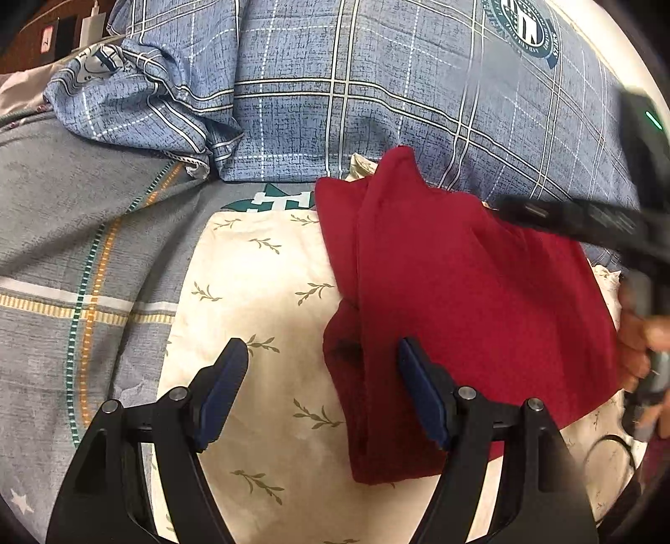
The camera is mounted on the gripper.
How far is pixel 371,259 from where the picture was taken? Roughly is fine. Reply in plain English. Depth: 15 centimetres.
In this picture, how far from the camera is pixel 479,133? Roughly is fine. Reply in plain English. About 23 centimetres from the camera.
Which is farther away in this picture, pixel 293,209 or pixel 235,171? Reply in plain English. Looks like pixel 235,171.
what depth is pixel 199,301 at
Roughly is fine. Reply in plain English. Its depth is about 15 centimetres.
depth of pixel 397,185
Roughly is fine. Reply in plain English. About 19 centimetres.
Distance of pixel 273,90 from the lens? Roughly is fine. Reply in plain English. About 21 centimetres from the camera.
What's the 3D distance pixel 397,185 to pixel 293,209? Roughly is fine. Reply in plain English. Around 9 centimetres.
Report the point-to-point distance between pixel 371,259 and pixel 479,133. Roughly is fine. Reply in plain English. 23 centimetres
